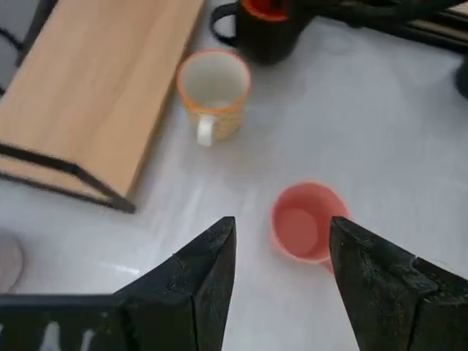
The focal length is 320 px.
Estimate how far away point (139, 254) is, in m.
0.41
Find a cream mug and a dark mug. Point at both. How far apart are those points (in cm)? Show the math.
Cream mug: at (213, 74), depth ≈ 39.6 cm
Dark mug: at (269, 29), depth ≈ 41.5 cm
Gap across the image ≈ 9.7 cm
Depth gap = 41.5 − 39.6 = 1.9 cm
Distance = √(gap across the image² + depth gap²) = √(9.7² + 1.9²) = 9.9 cm
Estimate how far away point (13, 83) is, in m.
0.41
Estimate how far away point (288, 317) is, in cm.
39.9
